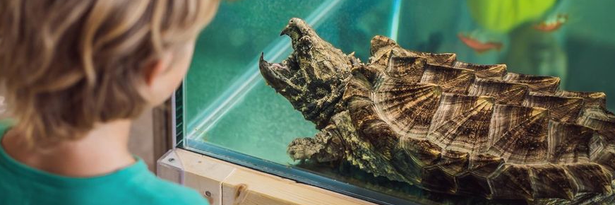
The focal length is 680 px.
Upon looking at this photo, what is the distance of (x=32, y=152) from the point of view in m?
0.59

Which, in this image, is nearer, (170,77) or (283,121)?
(170,77)

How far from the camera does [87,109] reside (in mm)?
524

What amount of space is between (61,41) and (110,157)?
0.14m

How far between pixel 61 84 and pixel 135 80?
55mm

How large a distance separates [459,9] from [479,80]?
150 millimetres

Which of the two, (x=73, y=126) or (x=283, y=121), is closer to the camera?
(x=73, y=126)

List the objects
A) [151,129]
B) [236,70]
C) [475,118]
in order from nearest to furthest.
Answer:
[475,118] → [236,70] → [151,129]

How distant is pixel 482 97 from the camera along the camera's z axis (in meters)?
1.04

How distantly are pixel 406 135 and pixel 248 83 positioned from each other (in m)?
0.34

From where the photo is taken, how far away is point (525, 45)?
117 centimetres

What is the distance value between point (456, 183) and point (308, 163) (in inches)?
10.1

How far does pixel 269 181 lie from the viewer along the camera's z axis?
113 cm

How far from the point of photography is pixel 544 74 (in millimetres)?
1180

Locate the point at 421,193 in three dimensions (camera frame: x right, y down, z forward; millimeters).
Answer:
(179, 143, 1076)

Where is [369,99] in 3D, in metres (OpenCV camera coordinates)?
(0.10, -0.01, 1.07)

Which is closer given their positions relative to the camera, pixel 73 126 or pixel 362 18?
pixel 73 126

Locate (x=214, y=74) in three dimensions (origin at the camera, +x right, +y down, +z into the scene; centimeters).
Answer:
(-16, -5, 119)

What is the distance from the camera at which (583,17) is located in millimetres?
1089

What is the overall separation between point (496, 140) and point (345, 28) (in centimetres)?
33

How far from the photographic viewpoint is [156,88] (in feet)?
1.83

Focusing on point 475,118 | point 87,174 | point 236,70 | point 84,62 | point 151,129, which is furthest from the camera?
point 151,129

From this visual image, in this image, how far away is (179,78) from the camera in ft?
1.97
